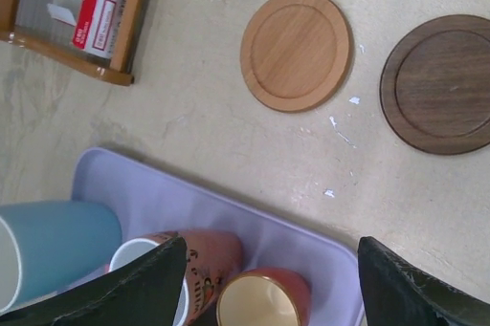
> Right or left: which way to slide the gripper toward the reddish-handled cup seen at (x=264, y=303)?
Left
> Tell me the sideways distance I'd have to cover to line up with the lavender tray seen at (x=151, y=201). Give it in cm.
Left by 12.3cm
> Range to the lavender tray in cm?
34.9cm
> Tool tip moves 5cm along its heading. Still short of the large light blue cup seen at (x=39, y=246) afterwards? True or false?
True
> Measured only along the gripper's pointing direction, how far away from the fingertips is the reddish-handled cup seen at (x=264, y=303) in cm?
4.7cm
